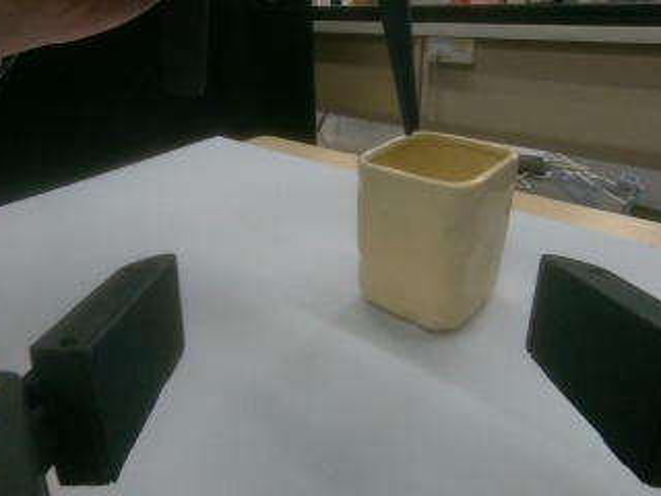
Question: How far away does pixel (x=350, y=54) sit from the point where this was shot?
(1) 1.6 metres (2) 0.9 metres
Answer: 1

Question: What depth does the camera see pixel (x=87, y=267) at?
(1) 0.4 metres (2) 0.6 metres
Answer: 1

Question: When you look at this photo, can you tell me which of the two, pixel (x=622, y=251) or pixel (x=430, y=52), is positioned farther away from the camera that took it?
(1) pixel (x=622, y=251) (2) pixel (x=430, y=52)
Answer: 2

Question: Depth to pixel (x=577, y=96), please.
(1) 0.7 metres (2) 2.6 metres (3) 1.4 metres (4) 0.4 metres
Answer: 3

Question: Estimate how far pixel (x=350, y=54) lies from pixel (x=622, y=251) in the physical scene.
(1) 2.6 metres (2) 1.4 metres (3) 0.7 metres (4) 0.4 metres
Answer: 2

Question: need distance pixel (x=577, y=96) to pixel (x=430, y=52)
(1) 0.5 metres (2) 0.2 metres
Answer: 1

